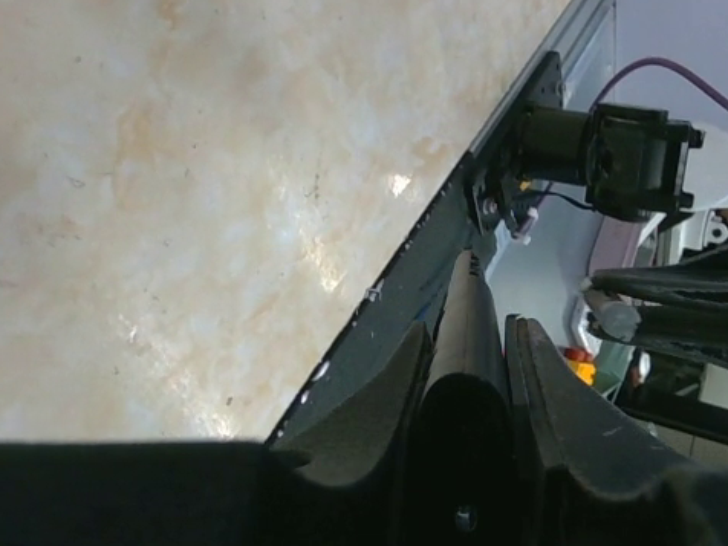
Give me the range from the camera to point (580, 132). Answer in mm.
512 millimetres
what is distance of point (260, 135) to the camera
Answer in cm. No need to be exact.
31 centimetres
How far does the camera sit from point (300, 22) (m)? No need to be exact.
0.31 metres
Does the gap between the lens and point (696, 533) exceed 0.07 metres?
no
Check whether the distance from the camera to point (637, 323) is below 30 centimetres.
yes
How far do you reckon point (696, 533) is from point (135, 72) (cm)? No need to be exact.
25 centimetres
